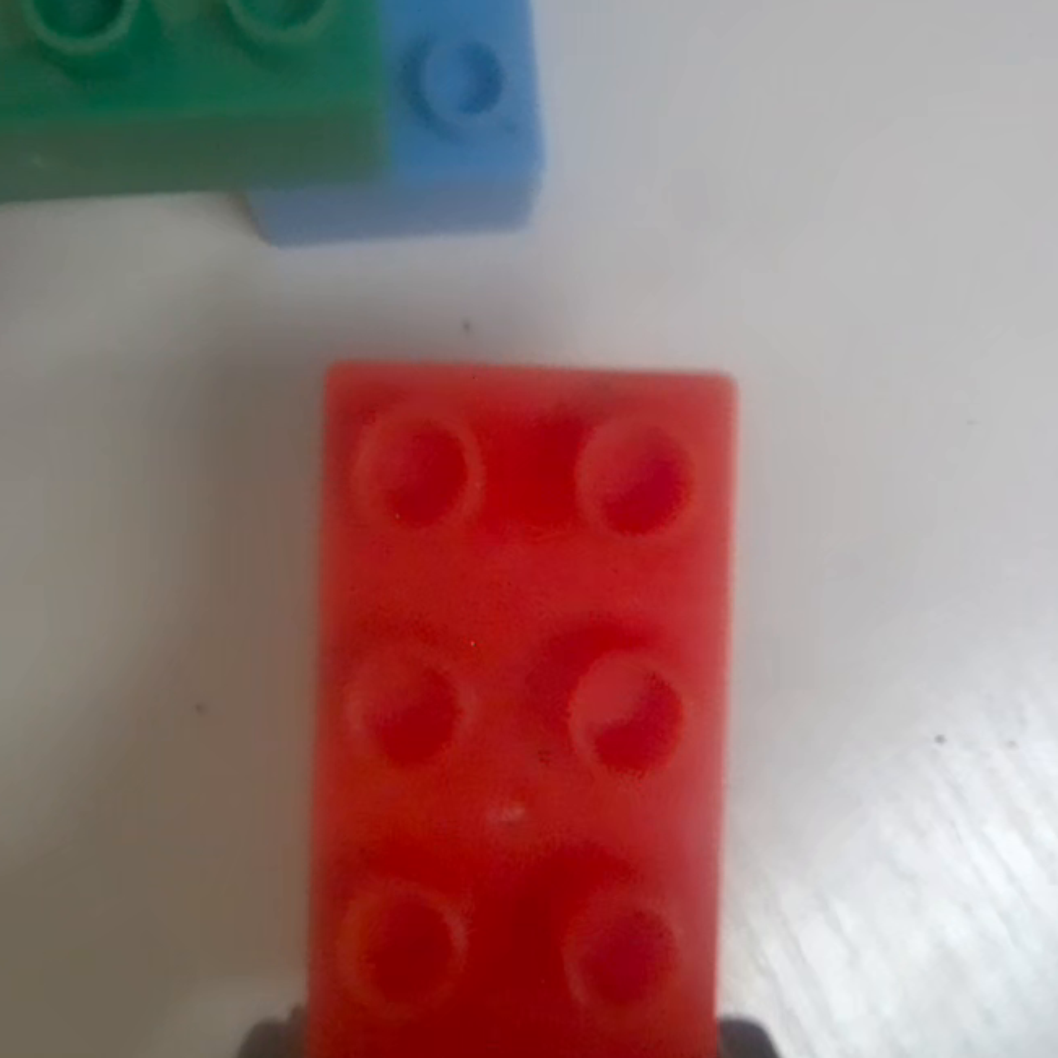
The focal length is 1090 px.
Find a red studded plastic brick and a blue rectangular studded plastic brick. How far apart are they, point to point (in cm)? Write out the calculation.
Red studded plastic brick: at (529, 498), depth ≈ 8.5 cm
Blue rectangular studded plastic brick: at (463, 119), depth ≈ 10.9 cm
Difference in the image plane ≈ 3.5 cm
Depth difference = 10.9 - 8.5 = 2.4 cm
Straight-line distance = sqrt(difference in the image plane^2 + depth difference^2) = sqrt(3.5^2 + 2.4^2) = 4.2 cm
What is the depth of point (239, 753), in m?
0.124
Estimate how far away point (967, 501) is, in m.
0.131
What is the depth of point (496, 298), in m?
0.130
